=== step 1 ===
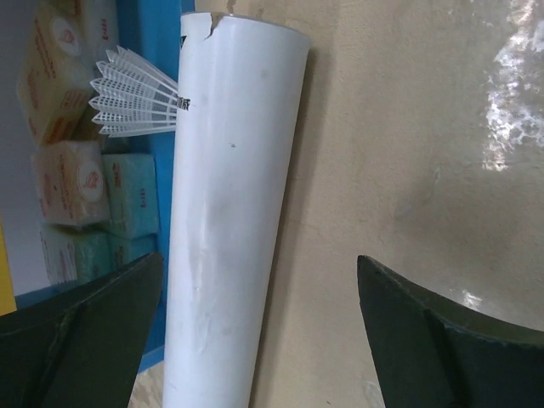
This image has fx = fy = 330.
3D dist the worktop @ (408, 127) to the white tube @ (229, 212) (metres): 0.096
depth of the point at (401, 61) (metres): 0.155
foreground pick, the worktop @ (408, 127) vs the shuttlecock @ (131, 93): worktop
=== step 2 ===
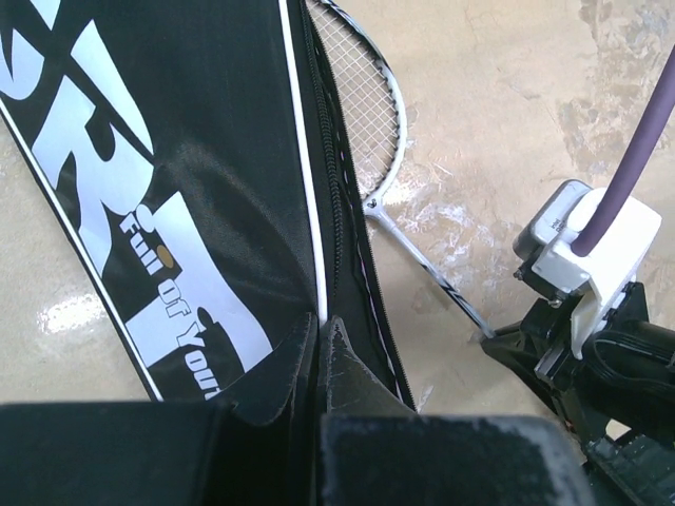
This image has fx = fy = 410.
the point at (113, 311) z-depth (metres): 0.244
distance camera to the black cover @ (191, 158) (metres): 0.166
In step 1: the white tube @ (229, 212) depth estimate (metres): 0.169
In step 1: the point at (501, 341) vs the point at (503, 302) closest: point at (501, 341)
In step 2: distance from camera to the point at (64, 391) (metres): 0.254
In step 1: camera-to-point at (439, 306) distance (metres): 0.088
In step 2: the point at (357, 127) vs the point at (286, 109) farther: point at (357, 127)
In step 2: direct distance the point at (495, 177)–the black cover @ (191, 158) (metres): 0.273
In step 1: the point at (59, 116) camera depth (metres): 0.281
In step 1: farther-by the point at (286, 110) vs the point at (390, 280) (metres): 0.055
